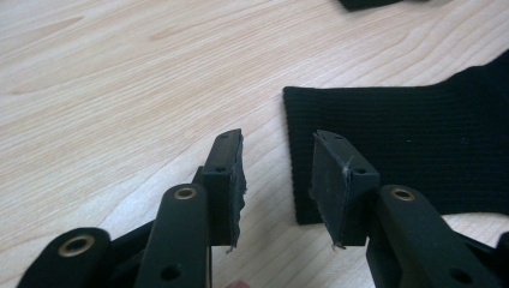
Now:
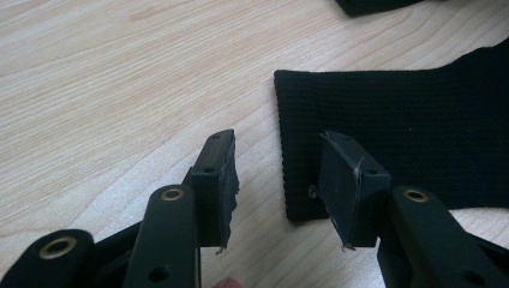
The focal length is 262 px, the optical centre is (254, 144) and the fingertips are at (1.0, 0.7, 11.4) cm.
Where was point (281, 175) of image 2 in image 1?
[290, 183]
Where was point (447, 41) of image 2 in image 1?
[441, 60]
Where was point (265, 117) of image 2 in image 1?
[275, 129]
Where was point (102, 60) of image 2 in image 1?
[124, 77]
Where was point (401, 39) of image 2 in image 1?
[399, 57]
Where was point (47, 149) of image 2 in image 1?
[74, 158]
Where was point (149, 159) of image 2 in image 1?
[169, 167]
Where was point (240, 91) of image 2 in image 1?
[251, 106]
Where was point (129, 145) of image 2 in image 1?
[150, 155]
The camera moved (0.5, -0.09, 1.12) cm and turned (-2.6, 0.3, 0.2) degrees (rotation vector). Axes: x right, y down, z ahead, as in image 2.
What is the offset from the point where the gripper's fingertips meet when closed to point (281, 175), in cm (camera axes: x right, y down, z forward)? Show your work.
In image 1: (290, 183)
Lens distortion: small
Without the rotation = (290, 183) rotated by (2.6, -0.3, -0.2) degrees = (289, 171)
Parallax in x = 289 − 281 = 8 px, too small to triangulate
Depth ≈ 11.8 cm
Right of the camera = (x − centre x) × depth / focal length = (281 − 254) × 11.8 / 262 = 1.2 cm
Down from the camera = (y − centre y) × depth / focal length = (175 − 144) × 11.8 / 262 = 1.4 cm
From the fingertips = (right, down, depth) − fingertips = (1.2, 1.4, 11.8) − (1.0, 0.7, 11.4) = (0.2, 0.7, 0.4) cm
Between the fingers? yes
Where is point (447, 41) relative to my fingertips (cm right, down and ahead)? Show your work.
In image 1: (441, 60)
Lens distortion: small
Without the rotation = (441, 60) rotated by (2.6, -0.3, -0.2) degrees = (442, 46)
Parallax in x = 442 − 447 = -5 px, too small to triangulate
Depth ≈ 15.1 cm
Right of the camera ≈ 11.3 cm
Down from the camera ≈ -6.0 cm
From the fingertips = (right, down, depth) − fingertips = (11.3, -6.0, 15.1) − (1.0, 0.7, 11.4) = (10.3, -6.7, 3.7) cm
Between the fingers? no
